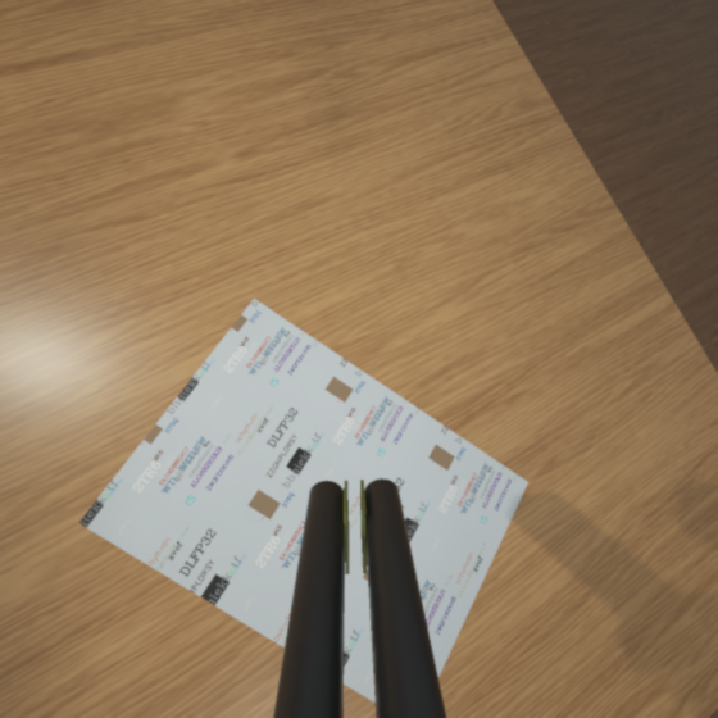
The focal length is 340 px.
[request] Approach-axis distance from fingertips to the sheet of paper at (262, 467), please. No need to be exact.
[reply] 0.14 m.
[request] Is the tool tip left of the sheet of paper?
[reply] No.
[request] How far is the point at (266, 681) from the end of the gripper fingers? No need to be exact.
[reply] 0.23 m.
[request] how far to the point at (282, 214) from the fingertips
No need to be exact.
[reply] 0.28 m.
[request] fingertips to the point at (142, 621), forward component along the gripper's pointing direction only? No need to be exact.
[reply] 0.08 m.
[request] For the point at (142, 621), what's the left/right correction for the gripper? No need to be exact.
[reply] Left by 0.15 m.
